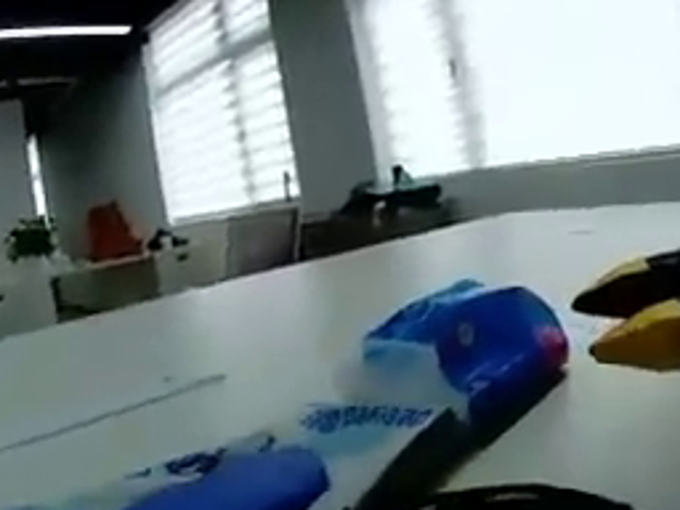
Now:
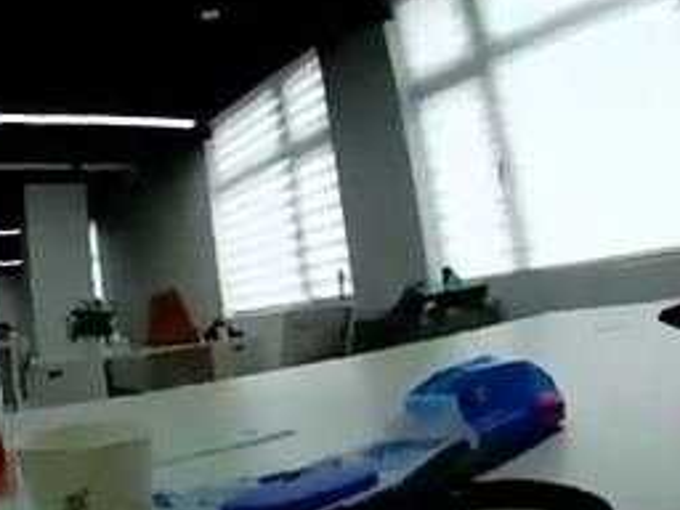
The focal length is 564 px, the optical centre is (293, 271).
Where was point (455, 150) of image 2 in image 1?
[405, 45]
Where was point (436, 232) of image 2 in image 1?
[385, 130]
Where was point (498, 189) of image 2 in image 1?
[451, 86]
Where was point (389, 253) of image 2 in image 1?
[335, 153]
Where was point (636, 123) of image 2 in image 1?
[599, 22]
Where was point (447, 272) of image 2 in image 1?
[397, 170]
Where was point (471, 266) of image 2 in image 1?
[423, 165]
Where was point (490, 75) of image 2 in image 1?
out of view
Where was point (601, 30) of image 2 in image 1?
out of view
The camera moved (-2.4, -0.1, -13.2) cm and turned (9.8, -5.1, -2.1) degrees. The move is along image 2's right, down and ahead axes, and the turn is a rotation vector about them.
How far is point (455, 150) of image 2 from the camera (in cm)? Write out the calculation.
Same point in image 1: (405, 45)
Lens distortion: too large to triangulate
Depth by eye: about 288.1 cm
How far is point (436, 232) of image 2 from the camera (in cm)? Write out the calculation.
Same point in image 1: (385, 130)
Lens distortion: small
Corrected for the turn = (385, 130) rotated by (-9.8, 5.1, 2.1) degrees = (438, 232)
Disparity in x = 438 - 436 = 2 px, too small to triangulate
Depth by eye: about 301.4 cm
